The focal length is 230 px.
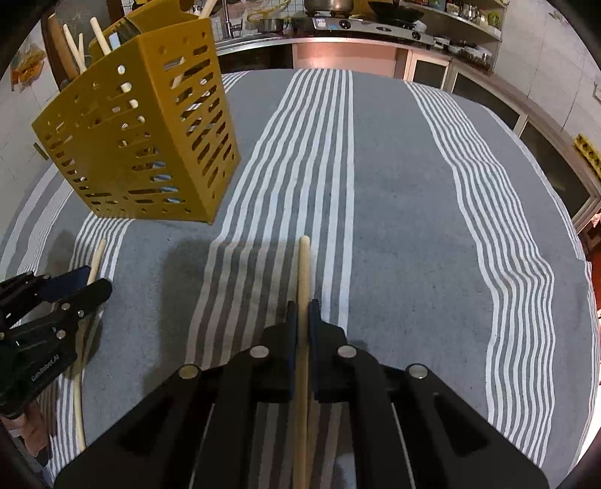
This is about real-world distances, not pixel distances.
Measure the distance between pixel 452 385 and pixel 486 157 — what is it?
0.238 m

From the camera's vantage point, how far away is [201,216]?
0.147m

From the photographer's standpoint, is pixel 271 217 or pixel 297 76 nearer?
pixel 271 217

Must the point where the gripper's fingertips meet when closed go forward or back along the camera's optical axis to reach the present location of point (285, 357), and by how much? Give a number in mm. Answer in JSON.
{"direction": "back", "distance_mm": 51}

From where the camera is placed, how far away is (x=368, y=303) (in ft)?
0.387

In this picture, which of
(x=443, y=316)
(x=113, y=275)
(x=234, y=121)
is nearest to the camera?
(x=443, y=316)

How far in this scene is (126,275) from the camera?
13.2 cm

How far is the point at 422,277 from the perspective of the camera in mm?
123

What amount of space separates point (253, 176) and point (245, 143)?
50mm

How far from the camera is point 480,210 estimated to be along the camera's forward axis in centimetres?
14.6

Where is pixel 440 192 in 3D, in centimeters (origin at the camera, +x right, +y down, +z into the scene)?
(11.2, -4.4, 15.7)

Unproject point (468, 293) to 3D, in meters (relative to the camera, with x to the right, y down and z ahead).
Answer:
(0.104, 0.029, 0.114)

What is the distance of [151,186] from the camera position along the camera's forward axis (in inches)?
4.95

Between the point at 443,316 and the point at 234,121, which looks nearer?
the point at 443,316

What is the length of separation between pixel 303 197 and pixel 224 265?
0.231 feet

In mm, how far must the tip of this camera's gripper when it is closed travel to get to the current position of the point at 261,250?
43

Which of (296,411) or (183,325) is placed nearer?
(296,411)

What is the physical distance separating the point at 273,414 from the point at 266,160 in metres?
0.179

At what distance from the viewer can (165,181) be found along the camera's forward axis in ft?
0.399

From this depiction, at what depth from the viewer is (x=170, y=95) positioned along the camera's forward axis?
0.082 meters

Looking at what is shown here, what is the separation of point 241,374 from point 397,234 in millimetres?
120

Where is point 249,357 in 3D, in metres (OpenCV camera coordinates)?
(-0.019, 0.039, 0.075)

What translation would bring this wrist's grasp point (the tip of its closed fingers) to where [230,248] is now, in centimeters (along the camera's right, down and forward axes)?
(-4.5, -3.6, 1.1)

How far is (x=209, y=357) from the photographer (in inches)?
4.16

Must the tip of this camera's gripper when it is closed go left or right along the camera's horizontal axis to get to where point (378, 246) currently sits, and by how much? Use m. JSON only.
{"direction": "right", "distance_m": 0.046}

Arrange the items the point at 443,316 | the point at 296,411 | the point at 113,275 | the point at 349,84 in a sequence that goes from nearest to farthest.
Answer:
the point at 296,411, the point at 443,316, the point at 113,275, the point at 349,84

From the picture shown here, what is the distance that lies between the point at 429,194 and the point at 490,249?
6.5cm
